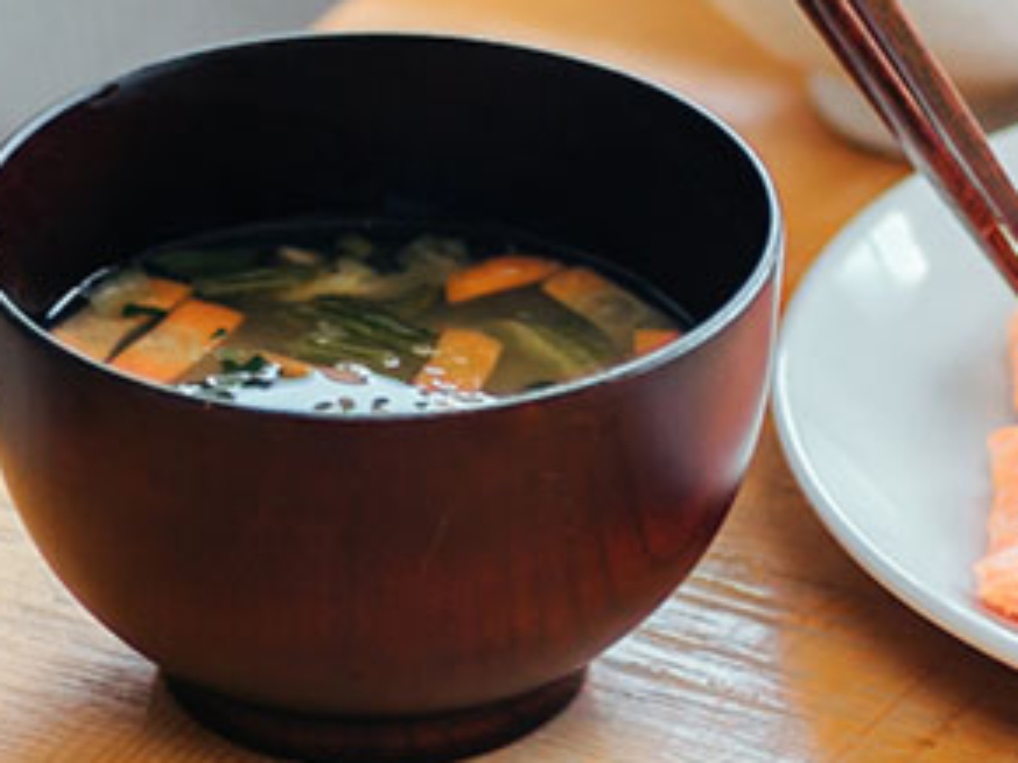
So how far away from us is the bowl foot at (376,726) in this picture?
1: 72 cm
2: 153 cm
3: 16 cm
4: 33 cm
1
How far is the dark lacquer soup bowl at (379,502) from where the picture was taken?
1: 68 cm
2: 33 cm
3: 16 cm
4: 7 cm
1
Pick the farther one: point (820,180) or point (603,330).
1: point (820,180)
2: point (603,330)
1
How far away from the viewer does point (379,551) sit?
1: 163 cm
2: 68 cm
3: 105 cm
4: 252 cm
2
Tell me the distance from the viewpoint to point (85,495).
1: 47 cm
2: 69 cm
2
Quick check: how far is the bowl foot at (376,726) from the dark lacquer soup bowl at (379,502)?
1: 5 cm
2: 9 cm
1
